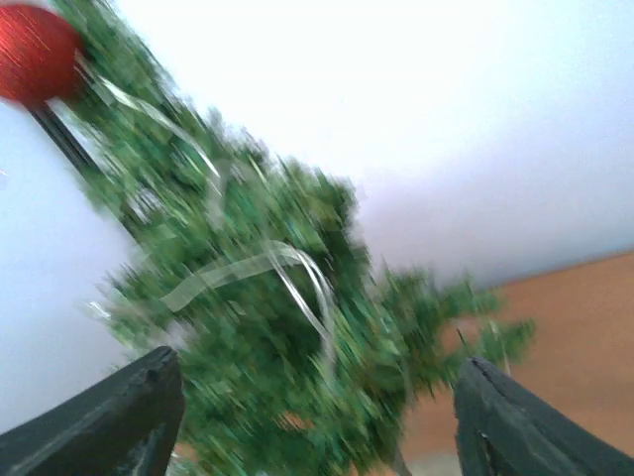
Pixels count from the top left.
Along the approach vector, what's the offset from the TCP to the red bauble?
1) 20 centimetres 2) 7 centimetres 3) 12 centimetres
Answer:
3
To aim straight at the tree, how far up or down in the gripper frame should the gripper travel?
1) 11 centimetres up 2) 11 centimetres down
Answer:
2
distance camera the tree
1) 5 centimetres 2) 22 centimetres 3) 49 centimetres 4) 10 centimetres
Answer:
2
Which way should you move, and how far in each direction, so you point directly at the red bauble?
1) 12 centimetres to the left, then 7 centimetres down 2) 12 centimetres to the right, then 7 centimetres up 3) 12 centimetres to the right, then 7 centimetres down 4) 12 centimetres to the left, then 7 centimetres up
Answer:
4
